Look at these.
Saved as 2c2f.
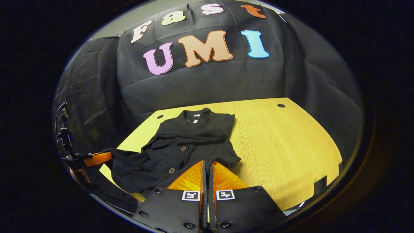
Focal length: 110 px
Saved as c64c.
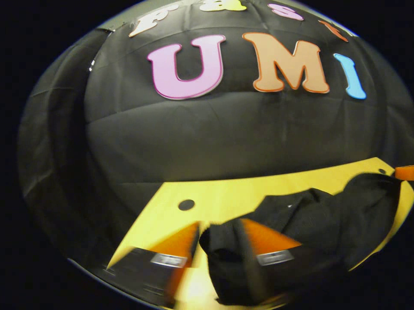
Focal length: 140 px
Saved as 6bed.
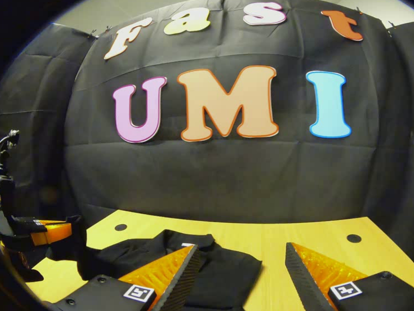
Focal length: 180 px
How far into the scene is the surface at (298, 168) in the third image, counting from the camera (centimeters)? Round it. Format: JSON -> {"answer_cm": 60}
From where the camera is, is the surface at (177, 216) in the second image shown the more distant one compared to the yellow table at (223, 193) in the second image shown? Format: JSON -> {"answer": false}
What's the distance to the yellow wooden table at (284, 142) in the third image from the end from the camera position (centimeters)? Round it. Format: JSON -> {"answer_cm": 32}
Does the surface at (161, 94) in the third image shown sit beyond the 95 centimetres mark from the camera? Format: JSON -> {"answer": false}
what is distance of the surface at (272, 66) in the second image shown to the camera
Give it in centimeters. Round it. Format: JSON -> {"answer_cm": 32}
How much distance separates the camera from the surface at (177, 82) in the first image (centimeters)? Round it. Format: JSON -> {"answer_cm": 76}
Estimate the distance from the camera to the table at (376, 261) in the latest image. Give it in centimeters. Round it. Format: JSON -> {"answer_cm": 25}
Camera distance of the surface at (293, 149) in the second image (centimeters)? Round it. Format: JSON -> {"answer_cm": 42}
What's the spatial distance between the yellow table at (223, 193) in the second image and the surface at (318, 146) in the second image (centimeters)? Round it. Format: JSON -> {"answer_cm": 41}
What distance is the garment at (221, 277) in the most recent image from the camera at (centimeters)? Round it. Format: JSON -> {"answer_cm": 33}
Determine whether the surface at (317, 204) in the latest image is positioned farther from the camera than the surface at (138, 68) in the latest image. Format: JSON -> {"answer": false}
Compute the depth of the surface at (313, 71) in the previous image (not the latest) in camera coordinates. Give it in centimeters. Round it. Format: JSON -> {"answer_cm": 28}
